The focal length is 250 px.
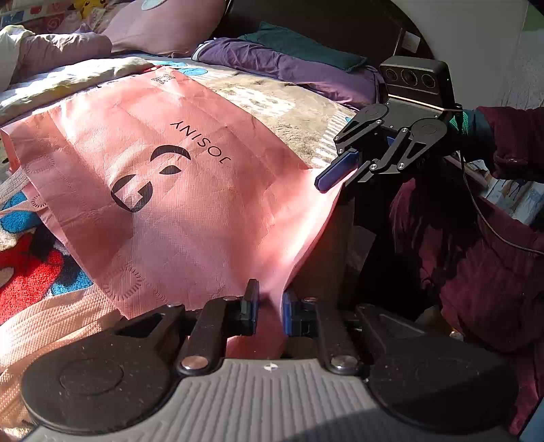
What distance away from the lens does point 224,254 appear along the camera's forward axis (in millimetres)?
175

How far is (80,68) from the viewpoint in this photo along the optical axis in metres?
0.449

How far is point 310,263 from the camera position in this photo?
0.190 m

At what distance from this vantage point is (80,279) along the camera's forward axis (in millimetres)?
125

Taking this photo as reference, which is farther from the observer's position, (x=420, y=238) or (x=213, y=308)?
(x=420, y=238)

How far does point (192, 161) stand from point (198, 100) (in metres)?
0.108

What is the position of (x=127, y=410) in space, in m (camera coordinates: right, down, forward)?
(-0.029, 0.038, 0.036)

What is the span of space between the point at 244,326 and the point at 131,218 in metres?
0.119

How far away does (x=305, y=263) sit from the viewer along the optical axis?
0.187 metres

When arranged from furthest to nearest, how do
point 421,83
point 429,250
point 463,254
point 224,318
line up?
point 429,250
point 463,254
point 421,83
point 224,318

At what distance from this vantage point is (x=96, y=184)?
162 mm

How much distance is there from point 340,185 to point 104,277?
0.718 feet

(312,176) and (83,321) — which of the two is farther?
(312,176)

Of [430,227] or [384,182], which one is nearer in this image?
[384,182]

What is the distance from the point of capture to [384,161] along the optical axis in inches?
8.78

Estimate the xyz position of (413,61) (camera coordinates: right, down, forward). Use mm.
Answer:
(159, -182, 203)

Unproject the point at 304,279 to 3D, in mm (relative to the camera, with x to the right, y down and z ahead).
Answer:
(25, 38, 176)

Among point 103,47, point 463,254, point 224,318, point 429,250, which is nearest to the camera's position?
point 224,318

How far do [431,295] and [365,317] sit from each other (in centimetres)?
33.8

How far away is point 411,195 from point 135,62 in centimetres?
68.3

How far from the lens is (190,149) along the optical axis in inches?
8.51

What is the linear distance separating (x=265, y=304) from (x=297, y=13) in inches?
44.24

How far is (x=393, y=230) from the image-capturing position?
0.404 meters
